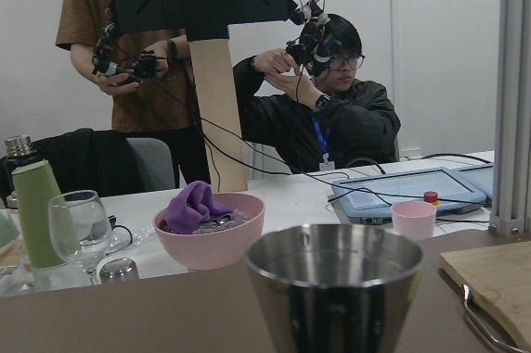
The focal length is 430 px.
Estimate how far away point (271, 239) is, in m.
0.190
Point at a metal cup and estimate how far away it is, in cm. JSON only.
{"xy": [309, 296], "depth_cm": 14.1}
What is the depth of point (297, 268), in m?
0.193
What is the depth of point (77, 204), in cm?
57.2
